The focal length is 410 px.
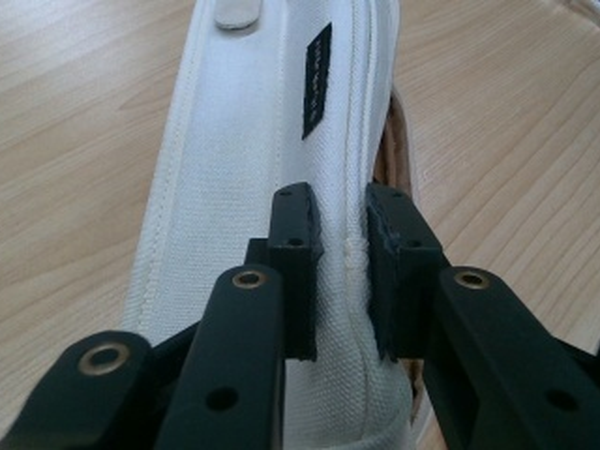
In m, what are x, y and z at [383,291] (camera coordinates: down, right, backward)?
(0.015, 0.019, -0.090)

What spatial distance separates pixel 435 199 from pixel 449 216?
1.1cm

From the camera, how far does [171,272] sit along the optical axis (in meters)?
0.173

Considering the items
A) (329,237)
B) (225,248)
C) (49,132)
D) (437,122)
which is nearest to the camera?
(329,237)

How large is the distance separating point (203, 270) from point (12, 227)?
0.090 meters

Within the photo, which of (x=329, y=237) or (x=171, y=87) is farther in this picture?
(x=171, y=87)

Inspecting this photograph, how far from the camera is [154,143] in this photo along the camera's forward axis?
0.208 m

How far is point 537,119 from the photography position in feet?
0.781

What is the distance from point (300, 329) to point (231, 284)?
0.021 m

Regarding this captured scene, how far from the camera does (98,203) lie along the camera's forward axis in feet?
0.627

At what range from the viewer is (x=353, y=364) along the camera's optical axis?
91 millimetres

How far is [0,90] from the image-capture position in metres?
0.217

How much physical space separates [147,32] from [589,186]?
269 millimetres

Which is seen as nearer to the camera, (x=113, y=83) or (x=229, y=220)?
(x=229, y=220)

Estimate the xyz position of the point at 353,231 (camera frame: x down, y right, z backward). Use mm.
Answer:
(2, 14, -107)

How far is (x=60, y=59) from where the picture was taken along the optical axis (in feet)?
0.753

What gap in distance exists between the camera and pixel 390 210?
0.323 feet
